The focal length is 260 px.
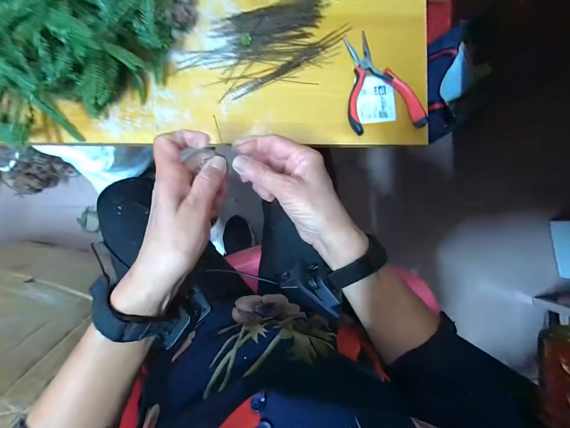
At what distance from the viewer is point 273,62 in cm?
33.2

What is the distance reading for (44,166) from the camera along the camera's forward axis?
29.42 inches

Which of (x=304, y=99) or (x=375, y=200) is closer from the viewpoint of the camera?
(x=304, y=99)

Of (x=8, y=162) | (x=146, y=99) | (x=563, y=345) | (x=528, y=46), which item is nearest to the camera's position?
(x=563, y=345)

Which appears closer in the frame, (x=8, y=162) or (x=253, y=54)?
(x=253, y=54)

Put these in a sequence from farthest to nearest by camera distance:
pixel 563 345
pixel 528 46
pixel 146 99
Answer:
1. pixel 528 46
2. pixel 146 99
3. pixel 563 345

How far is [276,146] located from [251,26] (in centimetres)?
18.5

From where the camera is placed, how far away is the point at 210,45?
0.329m

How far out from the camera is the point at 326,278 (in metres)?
0.250

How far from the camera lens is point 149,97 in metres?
0.326

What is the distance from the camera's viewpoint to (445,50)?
23.63 inches

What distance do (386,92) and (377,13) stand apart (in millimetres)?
100

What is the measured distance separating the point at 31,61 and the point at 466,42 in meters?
0.891

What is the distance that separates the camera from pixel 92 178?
75.1 cm

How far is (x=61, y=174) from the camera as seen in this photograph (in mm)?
789

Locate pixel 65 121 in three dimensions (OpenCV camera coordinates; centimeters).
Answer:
(-27.3, -11.5, 32.3)

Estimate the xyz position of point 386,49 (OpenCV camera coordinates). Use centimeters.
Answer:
(12.9, -21.1, 33.2)

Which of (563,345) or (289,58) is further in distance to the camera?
(289,58)

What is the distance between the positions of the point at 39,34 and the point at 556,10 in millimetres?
816

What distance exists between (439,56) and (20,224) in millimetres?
1273

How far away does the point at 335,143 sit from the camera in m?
0.334

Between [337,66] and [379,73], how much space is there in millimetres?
52

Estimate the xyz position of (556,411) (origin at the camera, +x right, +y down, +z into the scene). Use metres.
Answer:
(0.256, 0.186, 0.245)
